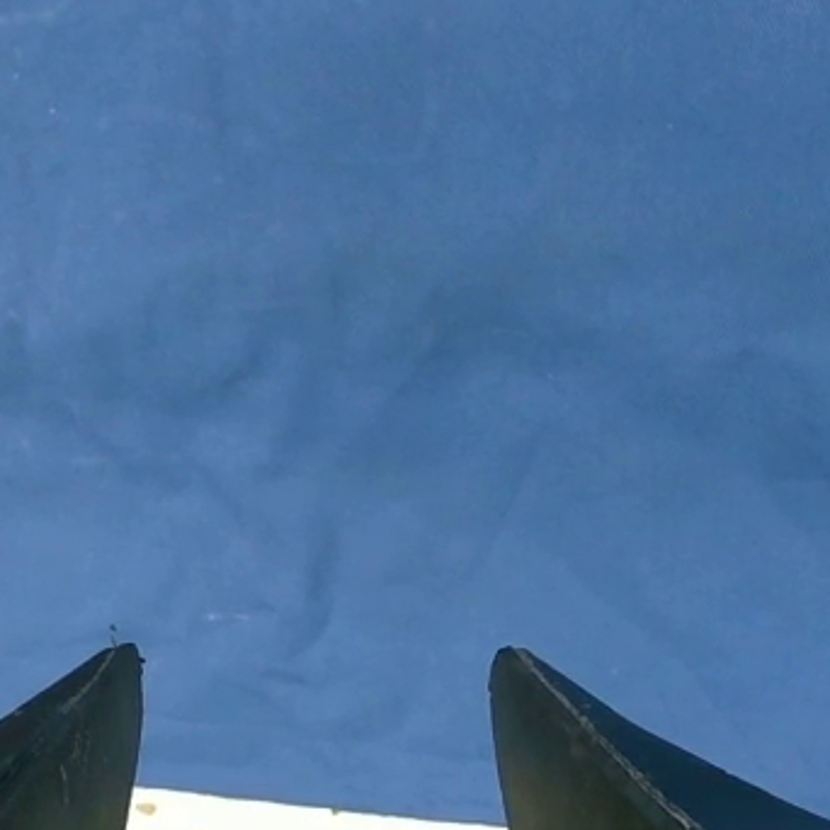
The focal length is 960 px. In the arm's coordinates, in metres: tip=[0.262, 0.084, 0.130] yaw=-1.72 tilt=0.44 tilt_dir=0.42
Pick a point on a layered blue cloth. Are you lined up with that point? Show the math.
Layered blue cloth: at (328, 328)
Going straight down, the gripper lands at: (428, 403)
Offset right in the image ≈ -0.027 m
Offset up in the image ≈ 0.018 m
Image right, in the arm's axes = (cos(yaw), sin(yaw)) = (cos(-1.72), sin(-1.72)) = (-0.149, -0.989)
Image up, in the arm's axes = (-sin(yaw), cos(yaw)) = (0.989, -0.149)
Move = offset right × image right + offset up × image up = -0.027 × (-0.149, -0.989) + 0.018 × (0.989, -0.149) = (0.022, 0.024) m
Goal = tip + move = (0.262, 0.084) + (0.022, 0.024) = (0.284, 0.108) m
Length of the move = √(0.022² + 0.024²) = 0.033 m
Lined up (within 0.02 m)? 0.033 ≥ 0.02, so no
